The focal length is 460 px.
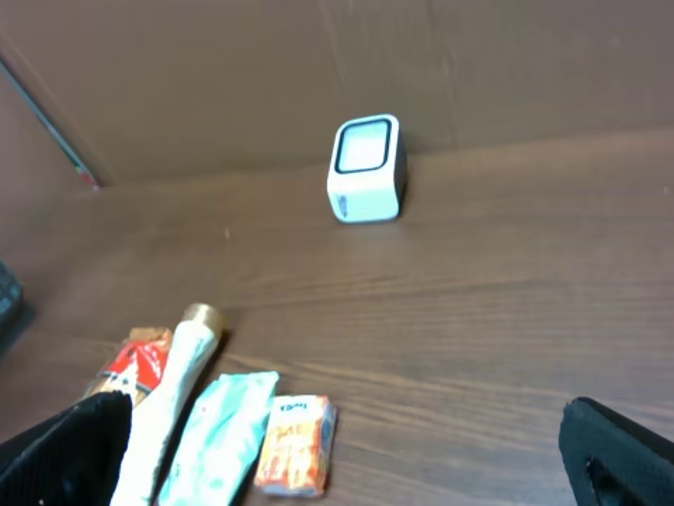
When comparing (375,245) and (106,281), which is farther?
(106,281)

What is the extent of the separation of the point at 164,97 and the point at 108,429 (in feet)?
2.71

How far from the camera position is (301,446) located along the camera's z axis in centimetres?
35.7

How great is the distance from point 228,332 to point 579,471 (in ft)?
1.56

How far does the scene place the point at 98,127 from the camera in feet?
3.08

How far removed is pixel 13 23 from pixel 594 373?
1.05m

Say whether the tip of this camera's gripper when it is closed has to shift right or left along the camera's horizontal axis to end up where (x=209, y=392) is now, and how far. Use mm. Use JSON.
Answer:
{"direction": "left", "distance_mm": 119}

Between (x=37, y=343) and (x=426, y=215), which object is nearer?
(x=426, y=215)

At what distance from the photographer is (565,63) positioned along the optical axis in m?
0.53

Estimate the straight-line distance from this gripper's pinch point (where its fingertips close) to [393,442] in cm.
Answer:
29.9

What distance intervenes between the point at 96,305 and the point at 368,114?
488 mm

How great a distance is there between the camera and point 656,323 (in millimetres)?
362

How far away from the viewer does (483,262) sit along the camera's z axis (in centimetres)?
47.6

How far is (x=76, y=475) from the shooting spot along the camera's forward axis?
0.08 metres

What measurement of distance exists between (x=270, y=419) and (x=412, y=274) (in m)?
0.21

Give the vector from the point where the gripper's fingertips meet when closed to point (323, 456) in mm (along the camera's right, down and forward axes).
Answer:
(-12, 126, 265)

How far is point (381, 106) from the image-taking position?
0.66 m

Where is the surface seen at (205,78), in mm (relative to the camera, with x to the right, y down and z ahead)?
(-214, -285, 743)

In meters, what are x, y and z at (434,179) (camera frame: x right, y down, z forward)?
(0.133, -0.100, 0.614)

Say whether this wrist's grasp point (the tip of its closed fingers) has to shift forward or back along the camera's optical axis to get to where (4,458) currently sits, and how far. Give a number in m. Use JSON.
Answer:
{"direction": "back", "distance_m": 0.030}

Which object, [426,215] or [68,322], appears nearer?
[426,215]

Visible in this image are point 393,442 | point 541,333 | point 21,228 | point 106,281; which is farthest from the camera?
point 21,228

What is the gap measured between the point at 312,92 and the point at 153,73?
29.8 centimetres

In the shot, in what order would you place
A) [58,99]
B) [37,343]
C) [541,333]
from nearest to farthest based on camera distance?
[541,333], [37,343], [58,99]

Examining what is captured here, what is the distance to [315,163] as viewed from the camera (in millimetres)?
764

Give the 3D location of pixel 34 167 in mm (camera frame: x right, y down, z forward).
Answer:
(-683, -192, 1031)

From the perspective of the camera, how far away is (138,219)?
829 mm
